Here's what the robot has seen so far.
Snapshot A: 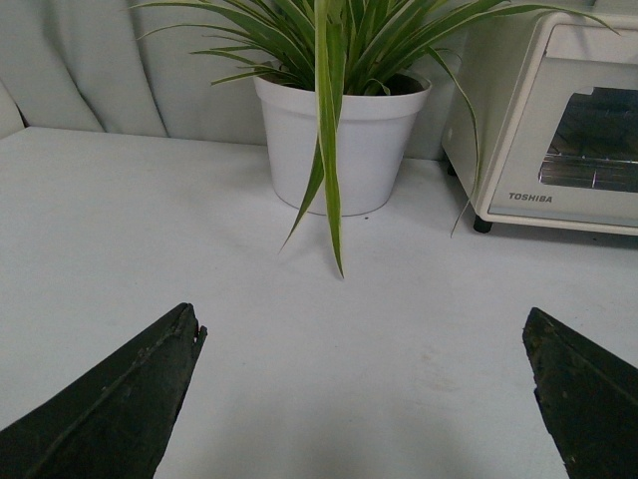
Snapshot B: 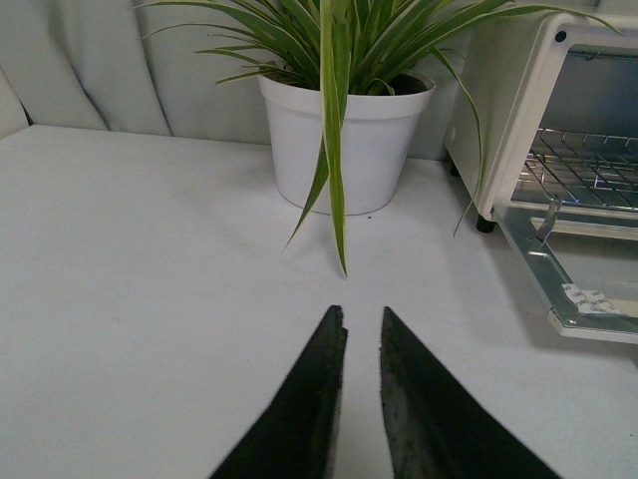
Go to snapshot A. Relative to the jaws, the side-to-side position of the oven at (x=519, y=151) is 6.4 in right.
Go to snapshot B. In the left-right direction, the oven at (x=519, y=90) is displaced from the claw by 6.1 in right.
